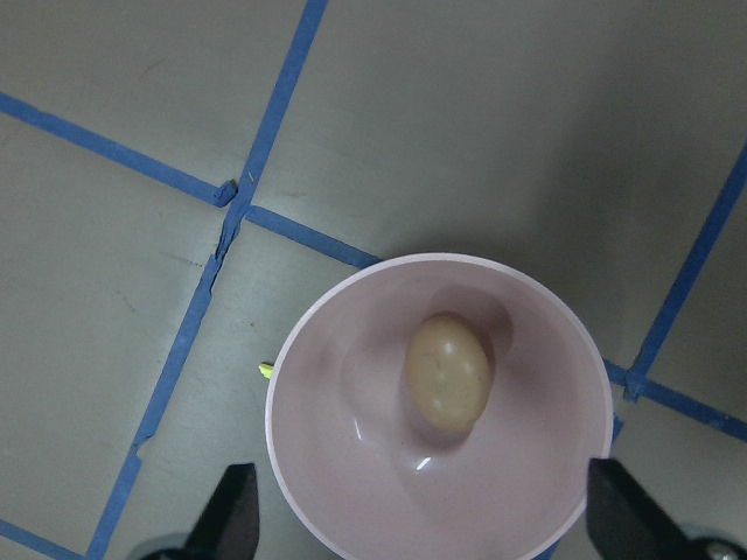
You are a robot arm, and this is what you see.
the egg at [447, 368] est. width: 4.1 cm.
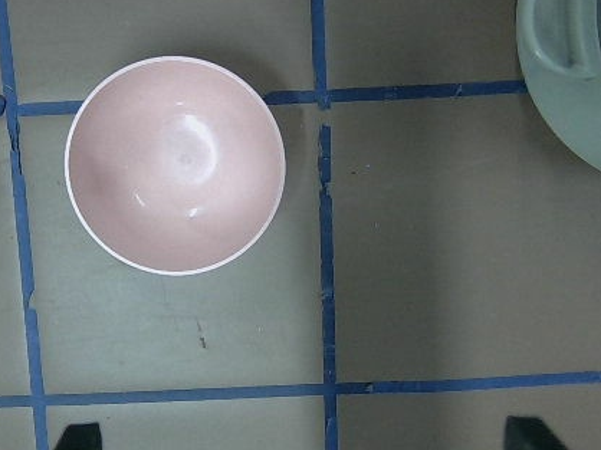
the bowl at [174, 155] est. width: 14.9 cm.
